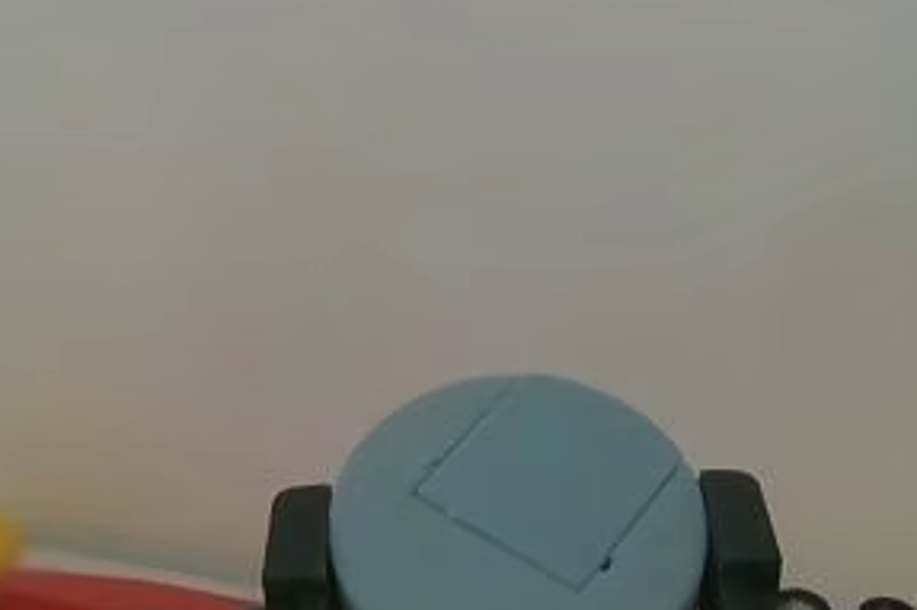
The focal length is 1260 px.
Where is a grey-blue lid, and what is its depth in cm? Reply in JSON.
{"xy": [509, 566], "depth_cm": 15.3}
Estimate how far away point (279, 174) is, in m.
0.410
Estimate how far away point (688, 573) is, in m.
0.153
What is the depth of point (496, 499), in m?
0.159
